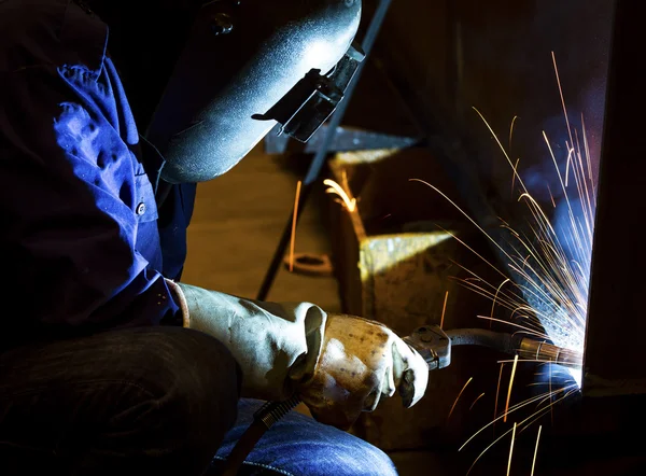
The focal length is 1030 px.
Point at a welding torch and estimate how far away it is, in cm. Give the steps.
Pixel: (433, 357)
Edges: (236, 444), (578, 353)
Size in the image = sqrt((578 - 236)^2 + (444 - 353)^2) = 354 px
Real size: about 43.9 cm
Distance = focal length * real size / size in the image = 1030 * 43.9 / 354 = 127.7 cm
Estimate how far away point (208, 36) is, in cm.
118.8
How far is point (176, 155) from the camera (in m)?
1.266
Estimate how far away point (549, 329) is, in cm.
138.7
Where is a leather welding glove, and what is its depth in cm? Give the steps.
Pixel: (308, 352)
Edges: (168, 281), (422, 393)
Size in the image = sqrt((422 - 168)^2 + (393 - 281)^2) = 278 px
Real size: about 32.7 cm
Distance = focal length * real size / size in the image = 1030 * 32.7 / 278 = 121.2 cm
